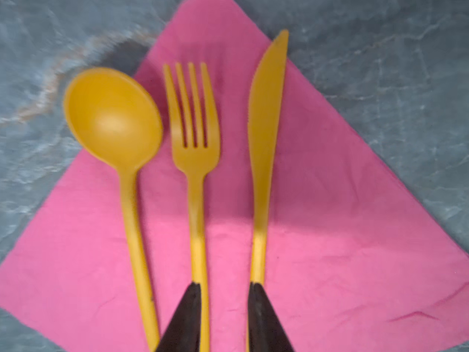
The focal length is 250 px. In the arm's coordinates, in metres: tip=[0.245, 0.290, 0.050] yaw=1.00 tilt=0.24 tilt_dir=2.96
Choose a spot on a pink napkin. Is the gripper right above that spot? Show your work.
Pink napkin: pixel (379, 294)
Spot straight below the gripper: (227, 241)
Offset right in the picture ≈ 0.079 m
Offset up in the picture ≈ -0.025 m
Picture right, in the arm's axes = (cos(yaw), sin(yaw)) = (cos(1.00), sin(1.00)) = (0.540, 0.841)
Picture up, in the arm's axes = (-sin(yaw), cos(yaw)) = (-0.841, 0.540)
Move = offset right · picture right + offset up · picture up = 0.079 · (0.540, 0.841) + (-0.025) · (-0.841, 0.540) = (0.064, 0.053) m
Goal = tip + move = (0.245, 0.290) + (0.064, 0.053) = (0.309, 0.343) m
Length of the move = √(0.064² + 0.053²) = 0.083 m
Lined up (within 0.02 m)? 0.083 ≥ 0.02, so no
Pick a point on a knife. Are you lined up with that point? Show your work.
Knife: pixel (268, 82)
Spot straight below the gripper: (227, 241)
Offset right in the picture ≈ 0.017 m
Offset up in the picture ≈ 0.074 m
Picture right, in the arm's axes = (cos(yaw), sin(yaw)) = (cos(1.00), sin(1.00)) = (0.540, 0.841)
Picture up, in the arm's axes = (-sin(yaw), cos(yaw)) = (-0.841, 0.540)
Move = offset right · picture right + offset up · picture up = 0.017 · (0.540, 0.841) + 0.074 · (-0.841, 0.540) = (-0.053, 0.054) m
Goal = tip + move = (0.245, 0.290) + (-0.053, 0.054) = (0.192, 0.344) m
Length of the move = √((-0.053)² + 0.054²) = 0.076 m
Lined up (within 0.02 m)? 0.076 ≥ 0.02, so no
